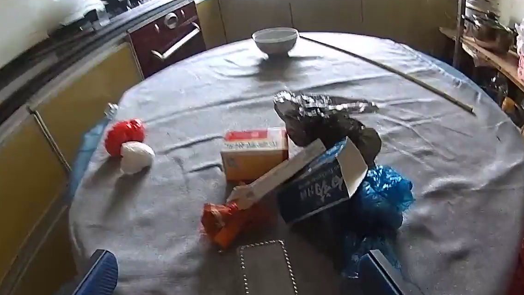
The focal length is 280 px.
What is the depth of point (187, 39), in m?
1.120
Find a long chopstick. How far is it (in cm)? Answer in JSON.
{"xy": [468, 108], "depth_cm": 38.6}
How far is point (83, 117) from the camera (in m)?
0.639
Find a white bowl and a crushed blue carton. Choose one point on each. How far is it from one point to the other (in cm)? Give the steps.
White bowl: pixel (276, 41), depth ~ 62.7 cm
Crushed blue carton: pixel (335, 175), depth ~ 24.1 cm
Gap across the image ~ 31.3 cm
Depth gap = 62.7 - 24.1 = 38.6 cm
Straight-line distance = sqrt(gap across the image**2 + depth gap**2) = sqrt(31.3**2 + 38.6**2) = 49.7 cm
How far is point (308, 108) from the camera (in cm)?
31.0
